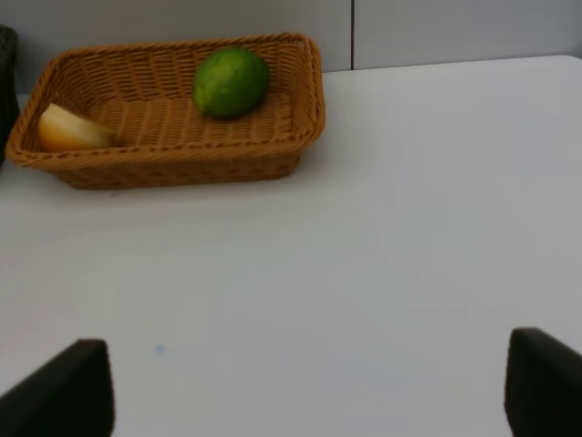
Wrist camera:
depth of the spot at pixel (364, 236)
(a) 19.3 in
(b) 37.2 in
a
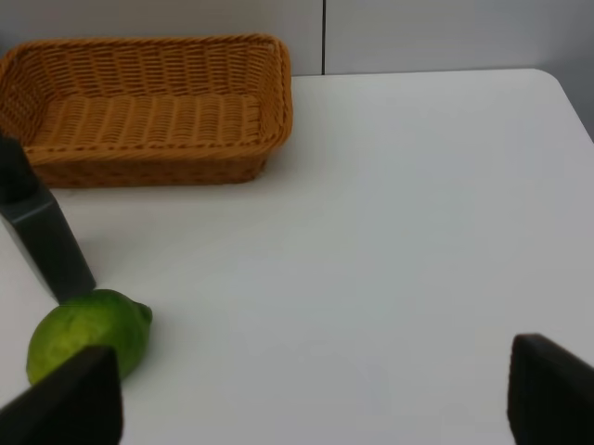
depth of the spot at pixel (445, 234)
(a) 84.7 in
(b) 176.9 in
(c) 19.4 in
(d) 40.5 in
c
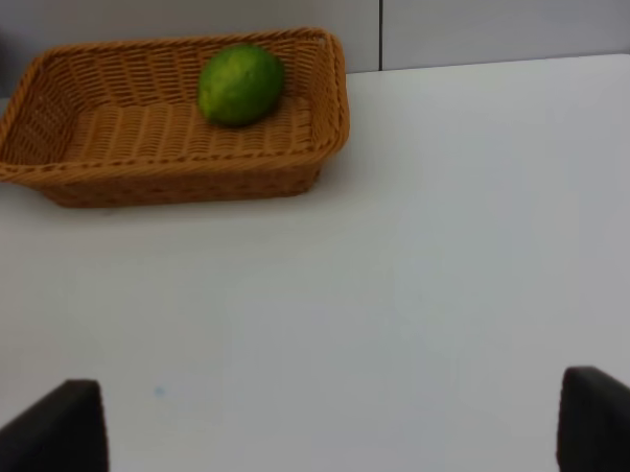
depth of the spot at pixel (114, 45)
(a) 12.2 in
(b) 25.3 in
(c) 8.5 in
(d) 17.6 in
b
